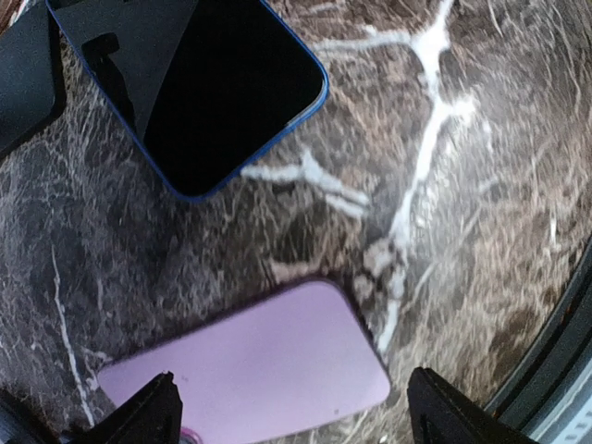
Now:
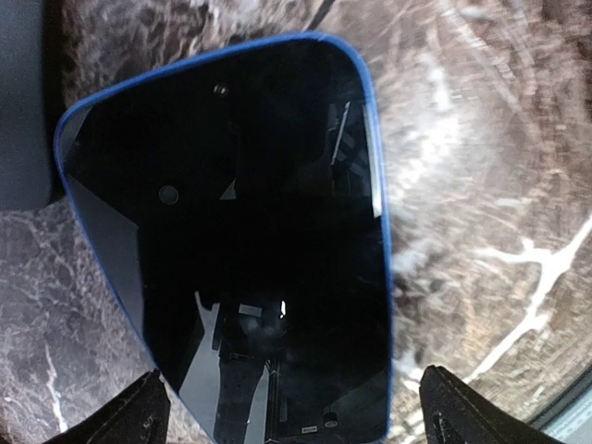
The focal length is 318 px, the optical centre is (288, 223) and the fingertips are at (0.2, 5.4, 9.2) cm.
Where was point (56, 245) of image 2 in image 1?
[58, 147]
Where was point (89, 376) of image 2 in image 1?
[80, 266]
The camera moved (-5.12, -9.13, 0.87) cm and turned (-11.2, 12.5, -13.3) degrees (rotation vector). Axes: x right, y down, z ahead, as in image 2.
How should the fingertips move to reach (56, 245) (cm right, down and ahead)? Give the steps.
Match in image 1: (58, 147)
Lens distortion: too large to triangulate
Estimated depth ≈ 7.7 cm
Right of the camera ≈ -6.9 cm
Down from the camera ≈ 0.7 cm
Offset = (right, down, depth) - fingertips = (-6.9, 0.7, 7.7) - (0.2, 5.4, 9.2) = (-7.1, -4.7, -1.5) cm
Between the fingers? no
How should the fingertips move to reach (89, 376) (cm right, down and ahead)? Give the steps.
Match in image 1: (80, 266)
Lens distortion: too large to triangulate
Estimated depth ≈ 9.9 cm
Right of the camera ≈ -8.0 cm
Down from the camera ≈ 6.1 cm
Offset = (right, down, depth) - fingertips = (-8.0, 6.1, 9.9) - (0.2, 5.4, 9.2) = (-8.2, 0.7, 0.7) cm
Between the fingers? no
